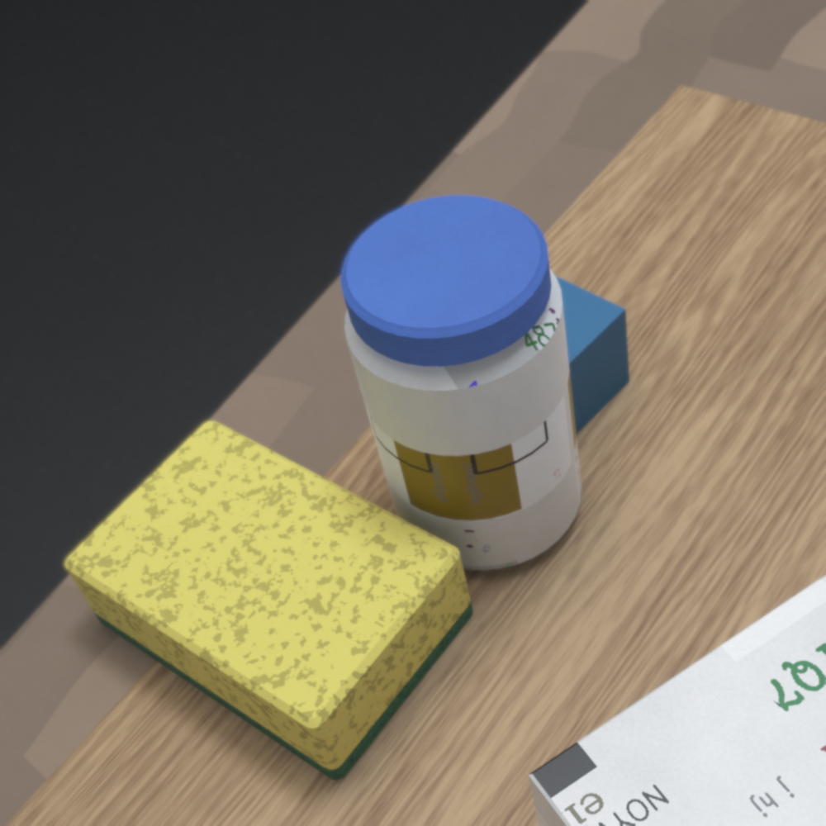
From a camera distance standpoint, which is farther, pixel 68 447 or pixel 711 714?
pixel 68 447

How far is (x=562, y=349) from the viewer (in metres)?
0.37

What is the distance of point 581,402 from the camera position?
448mm

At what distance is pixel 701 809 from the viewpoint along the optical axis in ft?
1.00

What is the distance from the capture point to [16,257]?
1916 millimetres

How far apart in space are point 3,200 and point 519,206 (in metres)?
1.65

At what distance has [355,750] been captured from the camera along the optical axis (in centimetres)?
38.2

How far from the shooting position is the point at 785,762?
30.9 centimetres

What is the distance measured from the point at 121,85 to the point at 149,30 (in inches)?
6.56

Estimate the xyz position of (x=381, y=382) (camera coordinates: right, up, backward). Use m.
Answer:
(-0.009, 0.009, -0.362)

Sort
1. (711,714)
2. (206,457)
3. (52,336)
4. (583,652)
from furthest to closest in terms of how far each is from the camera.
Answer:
(52,336)
(206,457)
(583,652)
(711,714)

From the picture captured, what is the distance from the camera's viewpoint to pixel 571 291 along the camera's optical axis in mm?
452

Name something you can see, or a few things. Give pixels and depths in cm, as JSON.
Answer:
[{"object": "jar", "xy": [466, 375], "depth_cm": 35.2}]

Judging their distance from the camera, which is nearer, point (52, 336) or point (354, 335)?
point (354, 335)

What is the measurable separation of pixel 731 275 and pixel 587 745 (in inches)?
9.34

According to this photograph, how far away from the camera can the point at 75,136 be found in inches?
82.94

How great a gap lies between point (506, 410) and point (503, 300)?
3.5 cm

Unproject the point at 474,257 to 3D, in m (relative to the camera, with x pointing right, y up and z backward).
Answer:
(0.017, 0.044, -0.357)
